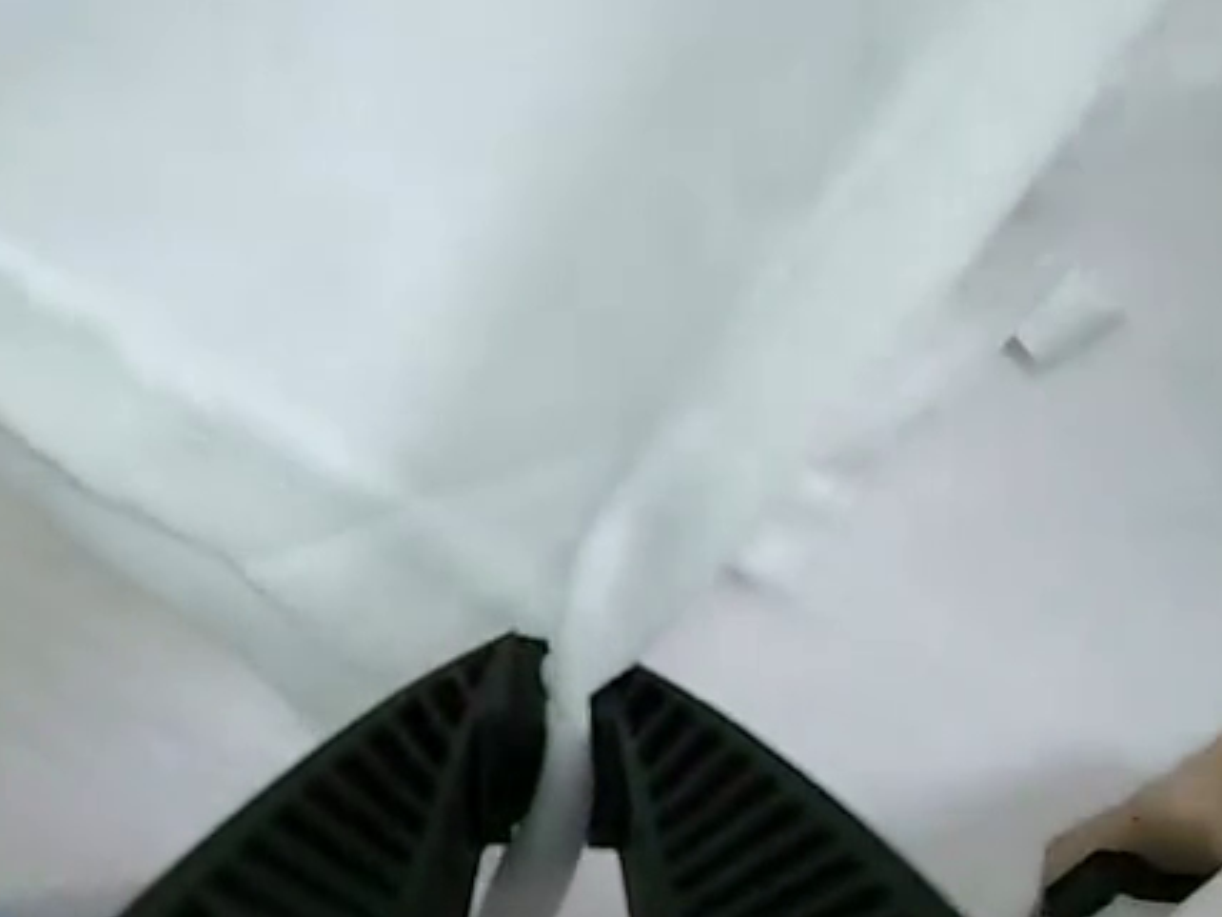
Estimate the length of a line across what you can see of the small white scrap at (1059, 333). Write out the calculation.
Actual size ≈ 1.5 cm
Endpoints: (1032, 373), (1094, 284)
Size in pixels = √((1094 - 1032)² + (373 - 284)²) = 108 px
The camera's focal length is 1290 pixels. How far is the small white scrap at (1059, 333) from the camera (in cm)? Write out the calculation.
Depth = focal length × actual size / size in pixels = 1290 × 1.5 / 108 = 17.9 cm
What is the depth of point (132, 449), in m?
0.176
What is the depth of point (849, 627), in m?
0.208
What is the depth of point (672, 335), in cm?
17.3
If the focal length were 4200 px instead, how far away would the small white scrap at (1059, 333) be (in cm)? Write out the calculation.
Depth = focal length × actual size / size in pixels = 4200 × 1.5 / 108 = 58.3 cm
